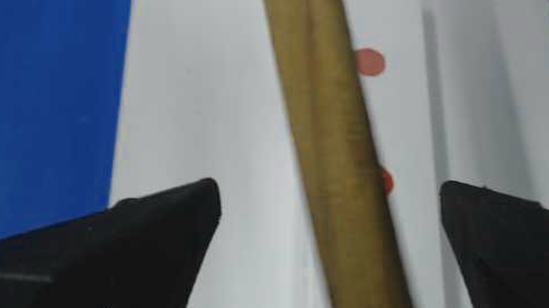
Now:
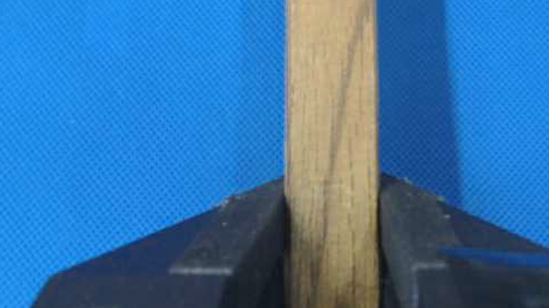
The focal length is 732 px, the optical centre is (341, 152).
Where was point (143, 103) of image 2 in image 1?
out of view
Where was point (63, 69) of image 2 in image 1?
out of view
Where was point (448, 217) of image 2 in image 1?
on the gripper
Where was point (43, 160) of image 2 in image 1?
out of view
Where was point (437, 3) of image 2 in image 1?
out of view
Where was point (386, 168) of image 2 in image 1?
out of view
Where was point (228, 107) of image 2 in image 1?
out of view
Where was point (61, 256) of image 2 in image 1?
out of view
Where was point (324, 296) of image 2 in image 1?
out of view
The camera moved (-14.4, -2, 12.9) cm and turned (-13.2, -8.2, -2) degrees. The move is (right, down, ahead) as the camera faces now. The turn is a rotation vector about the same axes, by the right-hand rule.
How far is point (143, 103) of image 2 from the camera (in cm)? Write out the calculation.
Match in image 1: out of view, so can't triangulate
Estimated depth ≈ 18.3 cm
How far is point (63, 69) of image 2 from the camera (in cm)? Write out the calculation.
Match in image 1: out of view, so can't triangulate
Estimated depth ≈ 18.4 cm
